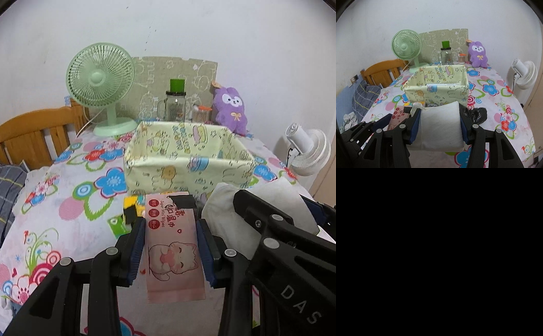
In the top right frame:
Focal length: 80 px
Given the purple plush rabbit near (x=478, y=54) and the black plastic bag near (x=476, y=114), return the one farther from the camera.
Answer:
The purple plush rabbit.
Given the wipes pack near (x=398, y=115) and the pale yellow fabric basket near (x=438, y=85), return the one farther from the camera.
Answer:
The pale yellow fabric basket.
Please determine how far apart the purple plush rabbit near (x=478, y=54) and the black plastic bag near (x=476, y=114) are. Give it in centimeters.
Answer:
45.8 cm.
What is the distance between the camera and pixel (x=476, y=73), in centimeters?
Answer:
45.4 cm.
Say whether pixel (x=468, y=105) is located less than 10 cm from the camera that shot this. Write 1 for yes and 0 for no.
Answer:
0
